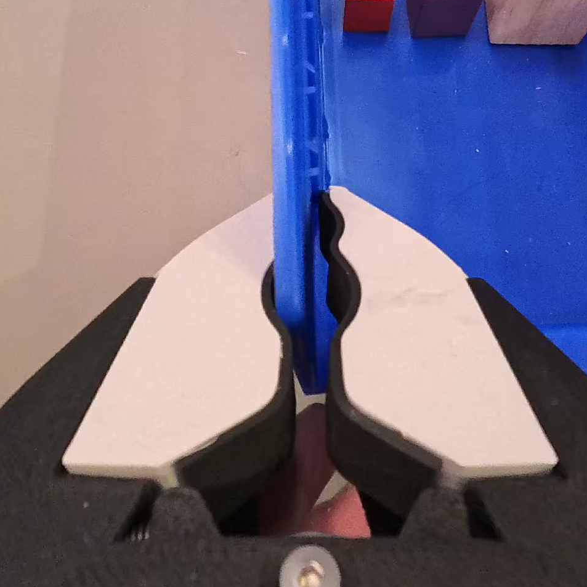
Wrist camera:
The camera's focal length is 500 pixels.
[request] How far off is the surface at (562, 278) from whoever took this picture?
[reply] 18.6 cm
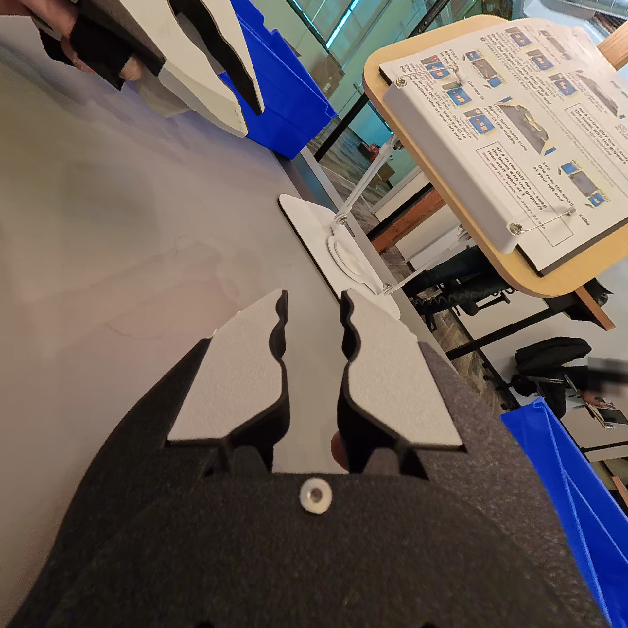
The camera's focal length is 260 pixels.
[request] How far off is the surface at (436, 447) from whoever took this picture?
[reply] 6.2 cm
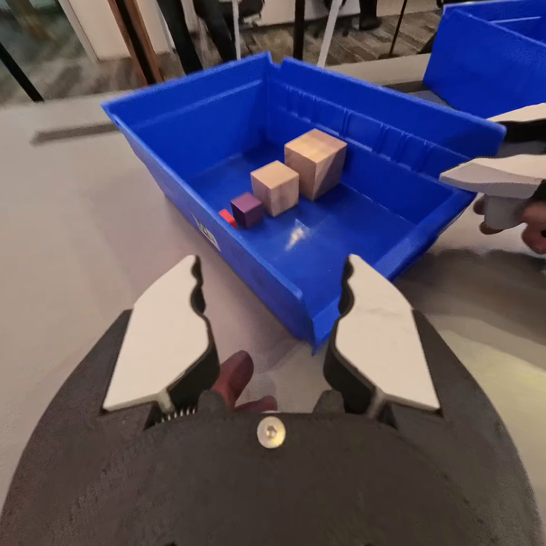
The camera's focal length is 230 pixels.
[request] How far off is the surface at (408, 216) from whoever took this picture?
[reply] 25.5 cm
